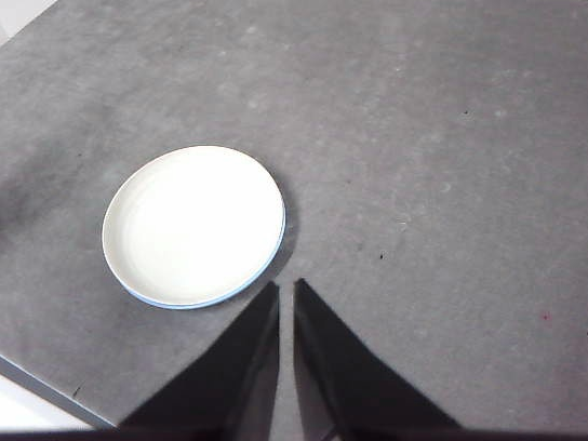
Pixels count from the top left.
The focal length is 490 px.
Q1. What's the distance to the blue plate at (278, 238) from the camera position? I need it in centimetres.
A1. Around 52.6cm.

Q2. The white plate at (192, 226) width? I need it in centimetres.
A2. About 20.0cm, judging by the image.

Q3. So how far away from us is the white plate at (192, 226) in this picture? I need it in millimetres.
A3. Somewhere near 555mm.

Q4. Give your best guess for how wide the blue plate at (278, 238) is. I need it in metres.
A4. About 0.202m, judging by the image.

